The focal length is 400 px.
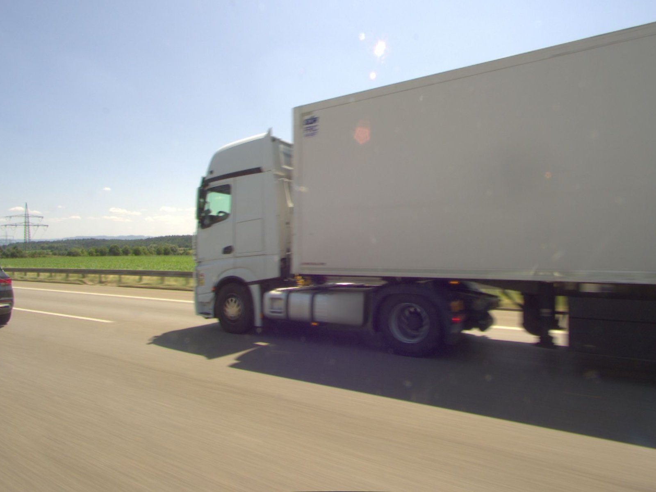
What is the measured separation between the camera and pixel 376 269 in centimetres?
625

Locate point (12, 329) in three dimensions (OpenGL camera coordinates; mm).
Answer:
(-6528, -1662, -8476)

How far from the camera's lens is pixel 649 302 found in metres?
4.69

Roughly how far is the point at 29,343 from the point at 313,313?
496cm

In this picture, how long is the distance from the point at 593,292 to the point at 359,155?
12.4ft

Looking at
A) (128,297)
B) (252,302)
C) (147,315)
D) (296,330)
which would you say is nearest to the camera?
(296,330)

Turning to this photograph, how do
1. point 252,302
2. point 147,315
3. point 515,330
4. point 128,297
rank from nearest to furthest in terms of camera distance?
point 515,330 → point 252,302 → point 147,315 → point 128,297

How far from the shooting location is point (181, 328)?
8.59 meters

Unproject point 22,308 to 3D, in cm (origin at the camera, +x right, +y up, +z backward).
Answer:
(-591, -116, -794)

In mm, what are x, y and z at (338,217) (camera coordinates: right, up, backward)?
(169, 448, -6684)

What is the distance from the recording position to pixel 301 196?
23.5 ft

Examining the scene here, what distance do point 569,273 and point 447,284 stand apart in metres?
2.08

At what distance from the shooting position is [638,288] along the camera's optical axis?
15.7ft

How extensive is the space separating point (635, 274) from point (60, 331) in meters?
9.79

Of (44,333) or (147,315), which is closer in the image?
(44,333)

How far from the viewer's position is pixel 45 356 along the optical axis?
245 inches

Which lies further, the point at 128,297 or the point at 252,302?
the point at 128,297

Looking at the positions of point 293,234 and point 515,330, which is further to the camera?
point 293,234

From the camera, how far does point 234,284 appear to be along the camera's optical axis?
8027mm

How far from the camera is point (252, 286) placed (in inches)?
305

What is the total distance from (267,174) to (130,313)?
6.23 meters

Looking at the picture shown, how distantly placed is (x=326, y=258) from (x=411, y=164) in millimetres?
2378

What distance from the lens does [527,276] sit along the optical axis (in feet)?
16.7
